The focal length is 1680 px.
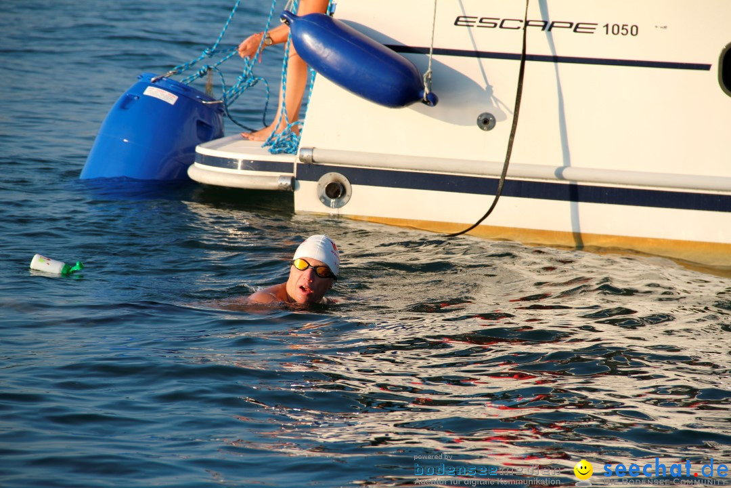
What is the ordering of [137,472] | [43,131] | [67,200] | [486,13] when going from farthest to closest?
[43,131], [67,200], [486,13], [137,472]

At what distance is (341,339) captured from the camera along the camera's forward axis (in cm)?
1006

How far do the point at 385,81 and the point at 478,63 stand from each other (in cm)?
96

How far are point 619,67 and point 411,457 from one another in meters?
6.16

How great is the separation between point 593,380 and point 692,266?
13.8ft

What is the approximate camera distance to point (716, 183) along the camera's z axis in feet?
41.7

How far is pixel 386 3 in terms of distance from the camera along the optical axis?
13219 mm

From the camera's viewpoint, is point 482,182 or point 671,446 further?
point 482,182

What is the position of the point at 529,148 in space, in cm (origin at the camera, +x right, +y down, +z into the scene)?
(129, -75, 1318)

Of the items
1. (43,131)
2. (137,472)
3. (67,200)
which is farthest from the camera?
(43,131)

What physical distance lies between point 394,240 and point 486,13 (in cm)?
200

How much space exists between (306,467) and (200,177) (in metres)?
8.11

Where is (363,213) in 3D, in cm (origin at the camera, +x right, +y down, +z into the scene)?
(-1, -25, 1406)

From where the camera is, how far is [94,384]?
27.8 feet

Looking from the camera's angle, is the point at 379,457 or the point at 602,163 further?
the point at 602,163

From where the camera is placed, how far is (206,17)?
124 ft

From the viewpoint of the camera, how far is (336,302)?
38.4 ft

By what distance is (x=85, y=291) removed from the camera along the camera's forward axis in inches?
445

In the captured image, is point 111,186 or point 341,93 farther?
point 111,186

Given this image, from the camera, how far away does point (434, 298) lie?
11.6 metres

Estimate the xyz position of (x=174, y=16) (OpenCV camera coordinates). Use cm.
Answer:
(-427, -507, 3744)

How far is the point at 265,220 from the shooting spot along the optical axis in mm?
15039

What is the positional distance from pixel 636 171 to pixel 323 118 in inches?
102
